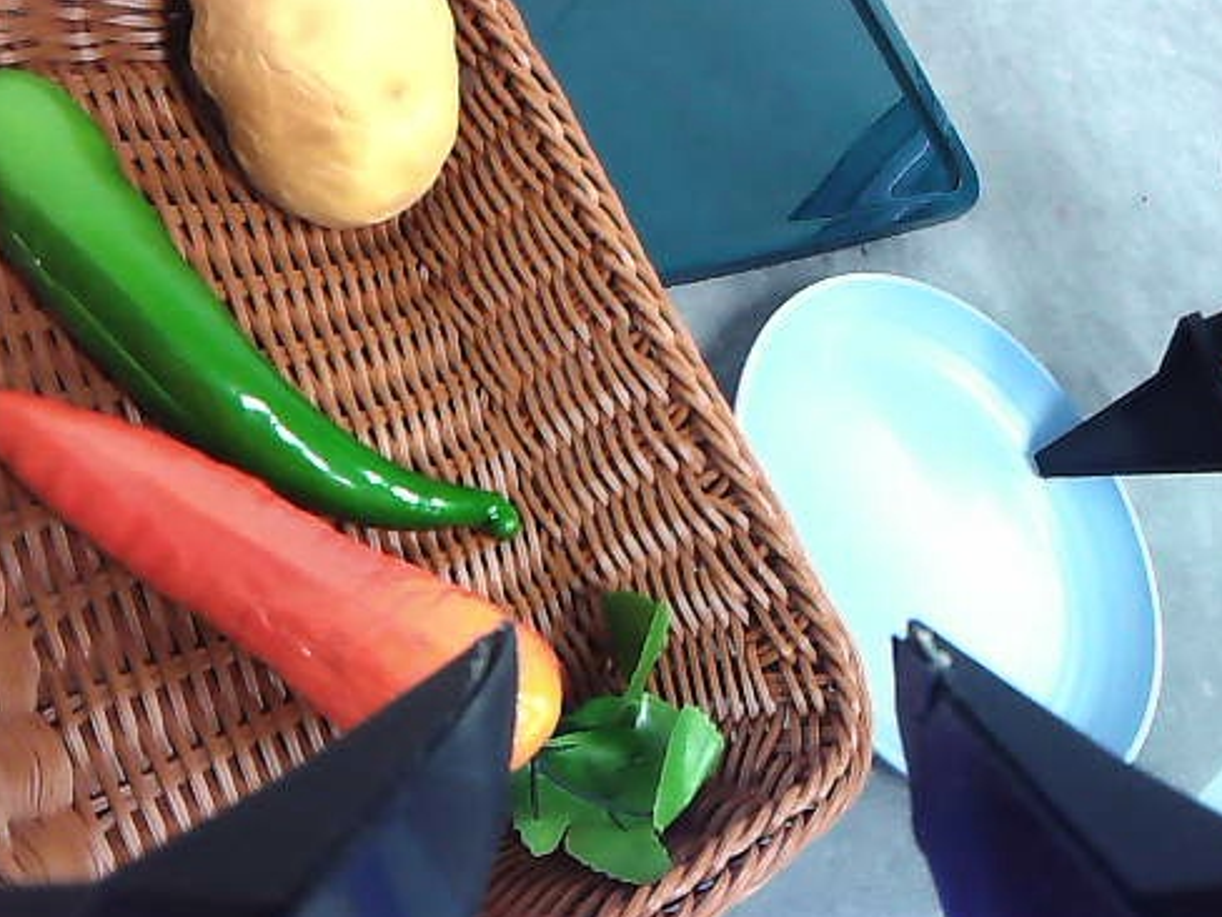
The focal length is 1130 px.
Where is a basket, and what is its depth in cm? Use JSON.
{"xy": [494, 331], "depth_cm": 33.1}
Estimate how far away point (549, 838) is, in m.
0.084
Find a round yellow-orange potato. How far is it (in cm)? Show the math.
Location: (321, 31)
Opposite edges: (190, 51), (451, 20)
Size in the image = √((451 - 190)² + (51 - 20)²) = 263 px
Physical size ≈ 6.6 cm
Distance = focal length · physical size / size in the image = 1130 · 6.6 / 263 = 28.4 cm
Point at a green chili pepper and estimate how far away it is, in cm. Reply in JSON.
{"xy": [43, 179], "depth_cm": 25.7}
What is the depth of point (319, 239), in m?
0.325
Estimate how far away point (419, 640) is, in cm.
24.4
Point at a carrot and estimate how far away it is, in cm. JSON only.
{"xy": [354, 625], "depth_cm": 24.4}
